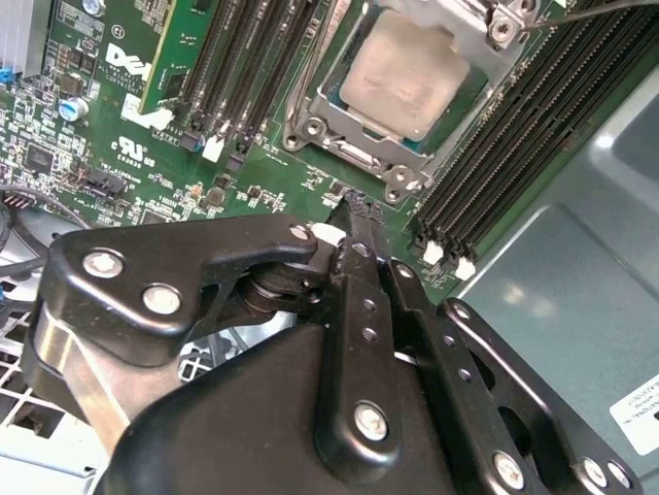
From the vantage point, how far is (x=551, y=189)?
0.20 meters

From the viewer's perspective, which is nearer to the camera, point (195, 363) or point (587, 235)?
point (587, 235)

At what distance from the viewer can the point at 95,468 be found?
0.19 meters

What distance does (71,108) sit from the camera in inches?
6.81

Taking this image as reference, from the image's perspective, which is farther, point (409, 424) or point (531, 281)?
point (531, 281)

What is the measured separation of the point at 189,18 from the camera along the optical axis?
14.2cm

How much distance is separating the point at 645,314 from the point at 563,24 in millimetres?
114

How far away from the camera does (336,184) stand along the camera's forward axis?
199 millimetres

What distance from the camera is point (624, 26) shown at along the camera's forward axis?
161 mm

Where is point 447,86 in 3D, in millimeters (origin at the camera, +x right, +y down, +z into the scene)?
(49, -66, 167)

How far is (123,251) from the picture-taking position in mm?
74

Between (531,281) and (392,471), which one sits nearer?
(392,471)

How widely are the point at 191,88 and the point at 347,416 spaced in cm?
15.5

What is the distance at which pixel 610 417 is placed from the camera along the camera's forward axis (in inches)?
5.16

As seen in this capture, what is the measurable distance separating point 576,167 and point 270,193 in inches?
5.72

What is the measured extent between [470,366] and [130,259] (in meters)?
0.07

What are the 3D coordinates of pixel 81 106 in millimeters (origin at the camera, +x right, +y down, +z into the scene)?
(-108, -61, 178)

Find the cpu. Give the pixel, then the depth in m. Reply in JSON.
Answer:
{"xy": [407, 75], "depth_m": 0.165}

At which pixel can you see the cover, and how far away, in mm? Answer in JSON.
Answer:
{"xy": [327, 92], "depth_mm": 173}
